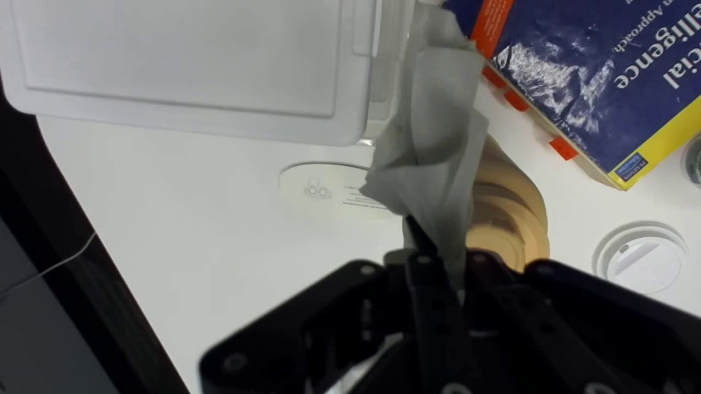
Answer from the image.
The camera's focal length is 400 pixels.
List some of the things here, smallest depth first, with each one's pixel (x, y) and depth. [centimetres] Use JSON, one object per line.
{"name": "white plastic container", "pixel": [305, 71], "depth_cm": 31.4}
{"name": "blue textbook", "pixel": [620, 80], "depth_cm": 35.1}
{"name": "white plastic cup lid", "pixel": [644, 258], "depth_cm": 42.1}
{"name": "white oval paper", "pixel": [317, 190], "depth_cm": 47.4}

